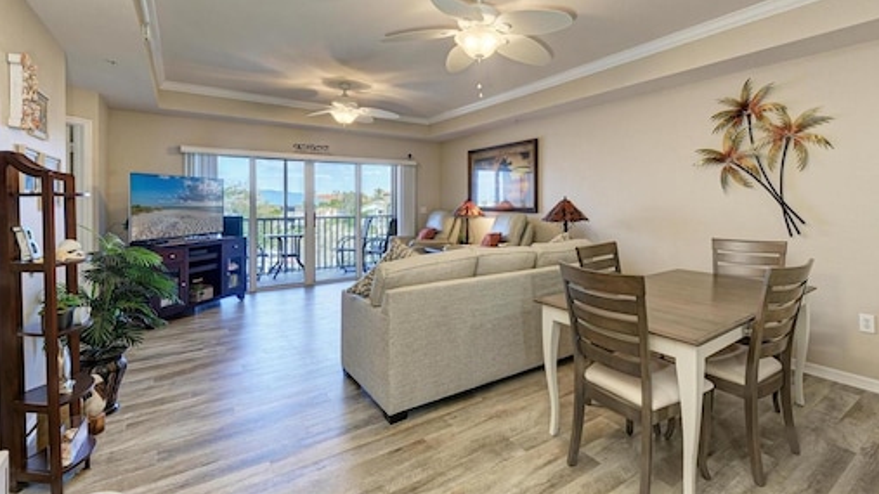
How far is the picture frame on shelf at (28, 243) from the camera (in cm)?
187.4
